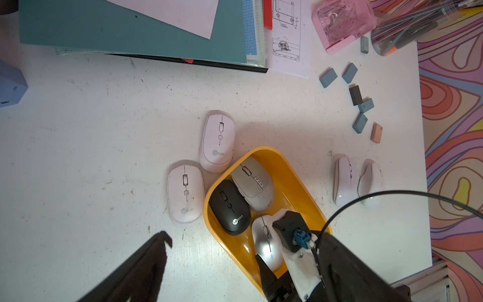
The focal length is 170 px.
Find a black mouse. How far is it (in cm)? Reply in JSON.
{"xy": [229, 205], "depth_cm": 29.9}
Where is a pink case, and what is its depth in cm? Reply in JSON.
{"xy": [343, 19], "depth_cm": 41.8}
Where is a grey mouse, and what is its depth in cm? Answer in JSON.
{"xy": [267, 249], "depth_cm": 30.9}
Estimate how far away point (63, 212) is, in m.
0.25
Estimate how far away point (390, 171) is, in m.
0.48
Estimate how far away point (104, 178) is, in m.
0.26
